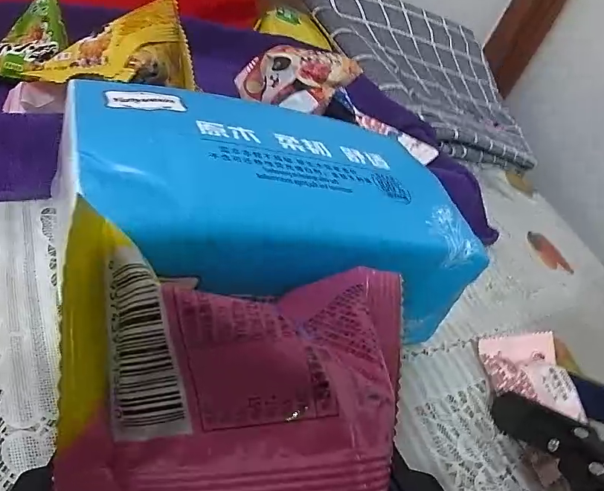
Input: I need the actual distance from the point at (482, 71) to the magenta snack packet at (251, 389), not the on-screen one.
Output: 668 mm.
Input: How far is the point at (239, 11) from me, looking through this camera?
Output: 364 mm.
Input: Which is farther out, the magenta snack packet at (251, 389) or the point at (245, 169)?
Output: The point at (245, 169).
